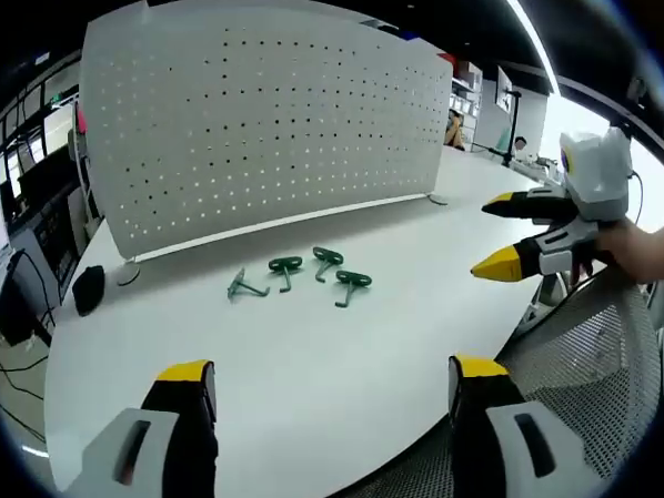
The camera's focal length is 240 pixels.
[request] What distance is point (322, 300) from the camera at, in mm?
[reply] 269 millimeters
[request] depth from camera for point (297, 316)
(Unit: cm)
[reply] 24.7 centimeters
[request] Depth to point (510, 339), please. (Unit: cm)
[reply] 21.5 centimeters
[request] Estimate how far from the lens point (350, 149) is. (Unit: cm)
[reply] 39.5 centimeters
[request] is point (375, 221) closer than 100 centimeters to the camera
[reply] yes
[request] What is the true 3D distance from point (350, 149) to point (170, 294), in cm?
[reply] 37.0 centimeters
